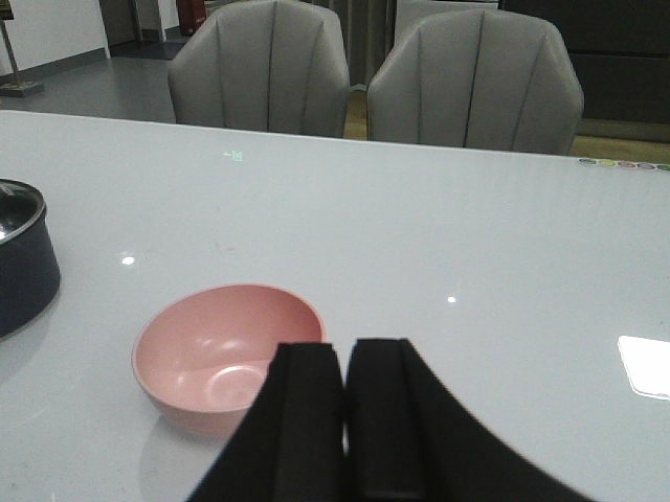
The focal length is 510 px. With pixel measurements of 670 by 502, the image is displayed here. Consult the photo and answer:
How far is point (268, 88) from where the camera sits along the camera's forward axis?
4.478 ft

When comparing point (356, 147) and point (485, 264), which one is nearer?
point (485, 264)

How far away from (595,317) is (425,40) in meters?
0.89

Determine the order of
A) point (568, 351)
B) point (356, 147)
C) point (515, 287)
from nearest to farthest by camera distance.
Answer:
point (568, 351), point (515, 287), point (356, 147)

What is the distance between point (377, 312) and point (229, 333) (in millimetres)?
142

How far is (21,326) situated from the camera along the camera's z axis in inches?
18.27

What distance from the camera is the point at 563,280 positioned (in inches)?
20.95

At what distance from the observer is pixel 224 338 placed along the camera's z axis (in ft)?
1.39

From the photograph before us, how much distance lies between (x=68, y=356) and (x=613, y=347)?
18.27 inches

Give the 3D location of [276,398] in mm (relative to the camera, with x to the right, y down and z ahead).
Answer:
(-10, 28, 90)

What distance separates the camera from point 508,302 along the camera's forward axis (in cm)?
50.1

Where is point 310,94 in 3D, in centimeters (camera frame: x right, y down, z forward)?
(-5.7, -35.9, 128.8)

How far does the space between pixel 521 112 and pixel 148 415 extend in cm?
104.9

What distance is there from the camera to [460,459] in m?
0.07

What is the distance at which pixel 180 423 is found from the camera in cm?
33.3

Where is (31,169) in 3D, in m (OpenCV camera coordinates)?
(-0.448, -0.102, 0.774)

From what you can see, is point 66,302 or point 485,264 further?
point 485,264

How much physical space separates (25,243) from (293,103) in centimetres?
97.4

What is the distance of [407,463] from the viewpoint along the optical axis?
0.262 feet

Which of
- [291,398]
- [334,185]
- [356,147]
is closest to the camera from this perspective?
[291,398]

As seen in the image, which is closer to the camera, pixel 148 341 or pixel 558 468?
pixel 558 468

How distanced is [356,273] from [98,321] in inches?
9.90

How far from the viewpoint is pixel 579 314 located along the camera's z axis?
1.593 feet
